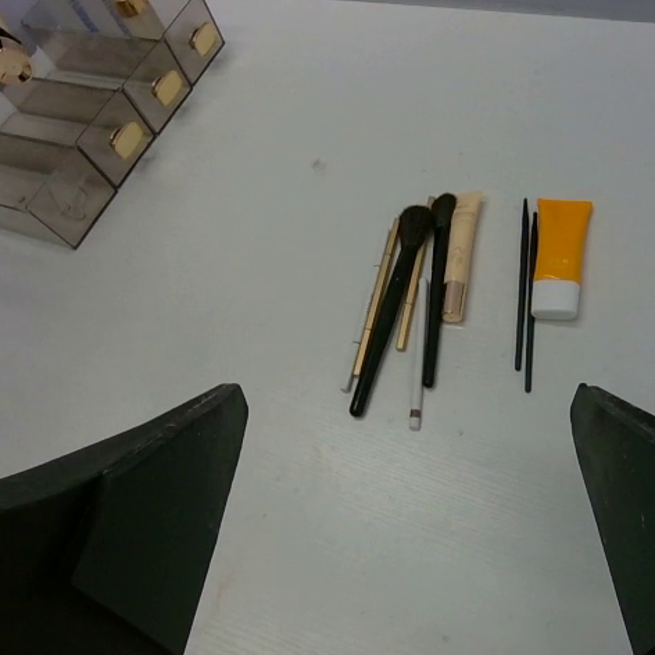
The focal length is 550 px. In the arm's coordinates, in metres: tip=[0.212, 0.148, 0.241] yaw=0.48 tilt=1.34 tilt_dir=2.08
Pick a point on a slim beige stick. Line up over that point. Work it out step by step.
Slim beige stick: pixel (461, 254)
Going straight down, the gripper lands at: (464, 519)
Offset right in the image ≈ 0.009 m
Offset up in the image ≈ 0.203 m
Image right, in the arm's axes = (cos(yaw), sin(yaw)) = (cos(0.48), sin(0.48)) = (0.887, 0.462)
Image up, in the arm's axes = (-sin(yaw), cos(yaw)) = (-0.462, 0.887)
Move = offset right · image right + offset up · image up = 0.009 · (0.887, 0.462) + 0.203 · (-0.462, 0.887) = (-0.086, 0.184) m
Target = tip + move = (0.212, 0.148) + (-0.086, 0.184) = (0.126, 0.332) m
Distance to move = √((-0.086)² + 0.184²) = 0.203 m
Already lined up (within 0.02 m)? 0.203 ≥ 0.02, so no
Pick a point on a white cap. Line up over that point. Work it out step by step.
White cap: pixel (555, 300)
Going straight down, the gripper lands at: (464, 519)
Offset right in the image ≈ 0.077 m
Offset up in the image ≈ 0.153 m
Image right, in the arm's axes = (cos(yaw), sin(yaw)) = (cos(0.48), sin(0.48)) = (0.887, 0.462)
Image up, in the arm's axes = (-sin(yaw), cos(yaw)) = (-0.462, 0.887)
Move = offset right · image right + offset up · image up = 0.077 · (0.887, 0.462) + 0.153 · (-0.462, 0.887) = (-0.002, 0.171) m
Target = tip + move = (0.212, 0.148) + (-0.002, 0.171) = (0.210, 0.319) m
Distance to move = √((-0.002)² + 0.171²) = 0.171 m
Already lined up (within 0.02 m)? 0.171 ≥ 0.02, so no
